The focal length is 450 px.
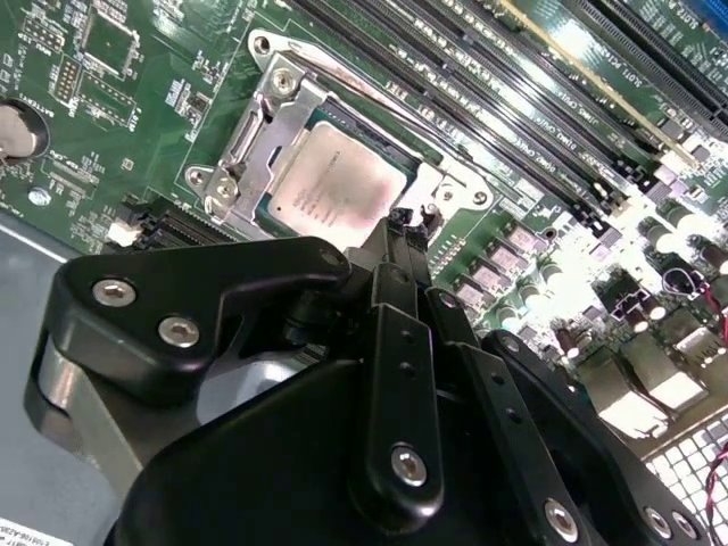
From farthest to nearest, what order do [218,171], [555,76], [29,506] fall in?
[218,171], [555,76], [29,506]

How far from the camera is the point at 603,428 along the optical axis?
0.324 feet

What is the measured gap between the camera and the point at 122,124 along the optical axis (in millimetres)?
168

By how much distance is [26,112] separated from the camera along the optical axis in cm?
16.5

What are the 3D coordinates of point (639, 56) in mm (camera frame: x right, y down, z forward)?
(87, -67, 139)

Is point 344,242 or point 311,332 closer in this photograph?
point 311,332

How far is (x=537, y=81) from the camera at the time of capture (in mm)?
147

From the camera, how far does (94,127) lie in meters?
0.169

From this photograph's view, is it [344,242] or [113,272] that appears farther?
[344,242]

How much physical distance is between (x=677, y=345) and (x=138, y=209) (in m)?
0.217

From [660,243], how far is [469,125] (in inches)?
3.32

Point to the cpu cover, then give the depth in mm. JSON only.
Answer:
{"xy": [279, 114], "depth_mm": 154}

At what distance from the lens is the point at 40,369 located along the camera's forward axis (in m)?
0.074

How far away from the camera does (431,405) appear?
0.077 m

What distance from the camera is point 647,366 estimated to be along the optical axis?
18.2 cm

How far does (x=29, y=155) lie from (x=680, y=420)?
10.83 inches

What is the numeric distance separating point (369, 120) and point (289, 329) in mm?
85

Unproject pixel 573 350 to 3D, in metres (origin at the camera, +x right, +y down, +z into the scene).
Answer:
(0.089, 0.034, 0.189)
